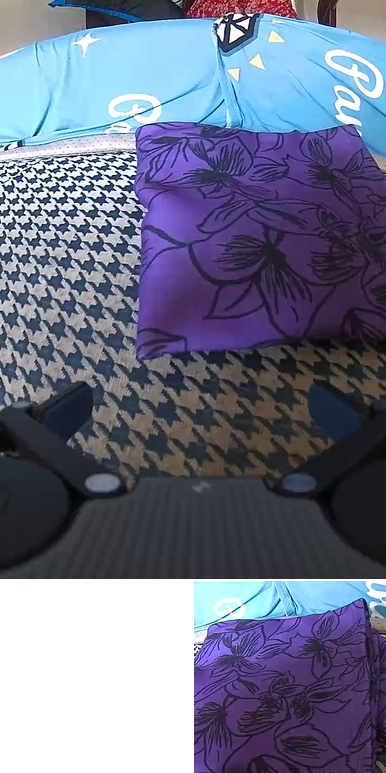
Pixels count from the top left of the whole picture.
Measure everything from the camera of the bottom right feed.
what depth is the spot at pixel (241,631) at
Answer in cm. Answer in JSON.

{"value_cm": 36.0}

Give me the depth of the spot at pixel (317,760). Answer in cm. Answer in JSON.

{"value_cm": 19.7}

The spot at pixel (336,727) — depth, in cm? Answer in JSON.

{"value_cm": 21.5}

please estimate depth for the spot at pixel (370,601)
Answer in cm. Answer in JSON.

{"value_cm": 39.9}

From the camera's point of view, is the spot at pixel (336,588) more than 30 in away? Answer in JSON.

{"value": false}

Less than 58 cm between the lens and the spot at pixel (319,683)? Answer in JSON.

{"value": true}

